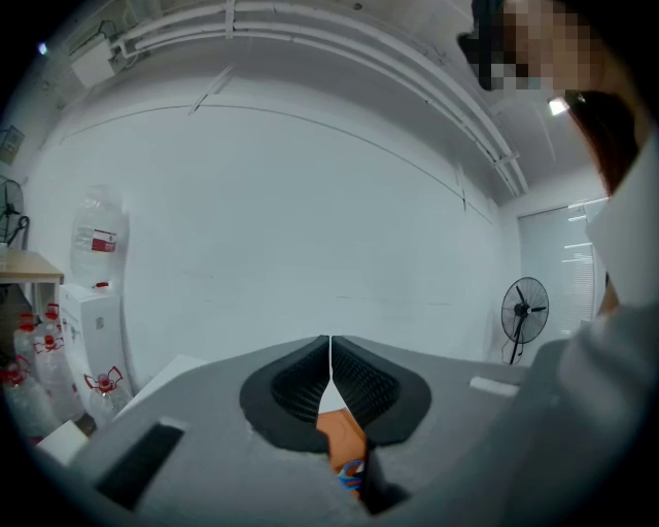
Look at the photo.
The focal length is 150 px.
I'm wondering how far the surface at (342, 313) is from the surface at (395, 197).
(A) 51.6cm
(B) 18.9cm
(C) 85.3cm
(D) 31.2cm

(C) 85.3cm

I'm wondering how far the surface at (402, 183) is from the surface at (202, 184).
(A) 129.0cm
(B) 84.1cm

(A) 129.0cm

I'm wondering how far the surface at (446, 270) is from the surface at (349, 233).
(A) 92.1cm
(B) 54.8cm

(A) 92.1cm

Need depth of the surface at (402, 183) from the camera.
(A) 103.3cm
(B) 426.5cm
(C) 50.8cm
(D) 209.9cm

(A) 103.3cm

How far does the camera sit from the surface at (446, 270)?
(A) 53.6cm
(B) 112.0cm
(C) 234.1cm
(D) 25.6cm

(B) 112.0cm

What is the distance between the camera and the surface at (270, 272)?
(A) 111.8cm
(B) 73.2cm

(B) 73.2cm

